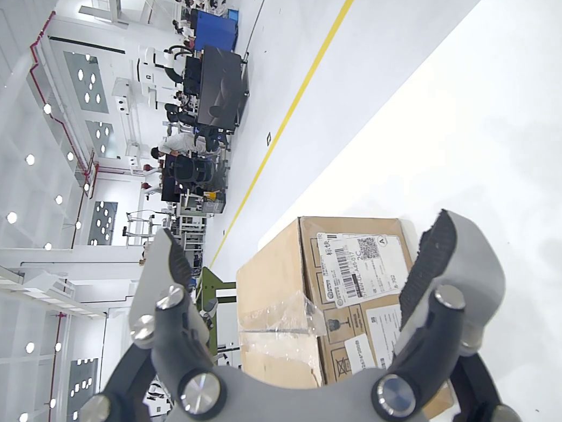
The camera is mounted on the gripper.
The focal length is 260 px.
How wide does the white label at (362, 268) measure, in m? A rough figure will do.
I'd estimate 0.08m.
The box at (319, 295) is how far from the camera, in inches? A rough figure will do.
The box at (319, 295) sits about 10in away.
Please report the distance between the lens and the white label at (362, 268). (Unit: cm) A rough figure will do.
It's 30cm away.
